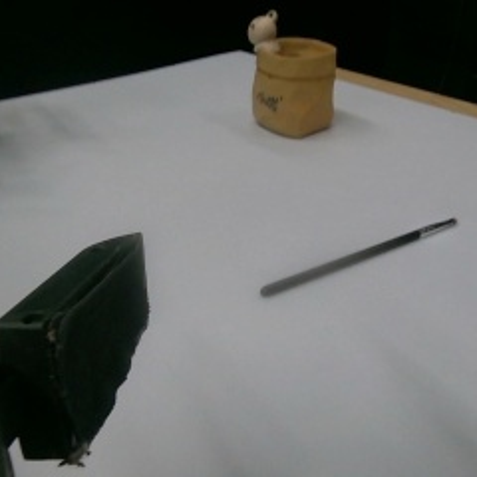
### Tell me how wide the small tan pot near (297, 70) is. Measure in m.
Best guess: 0.08 m.

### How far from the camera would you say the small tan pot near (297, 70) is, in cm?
It's about 38 cm away.

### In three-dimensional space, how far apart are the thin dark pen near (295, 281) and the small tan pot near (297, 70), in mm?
About 216 mm.

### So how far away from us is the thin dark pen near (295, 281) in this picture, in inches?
It's 10 in away.

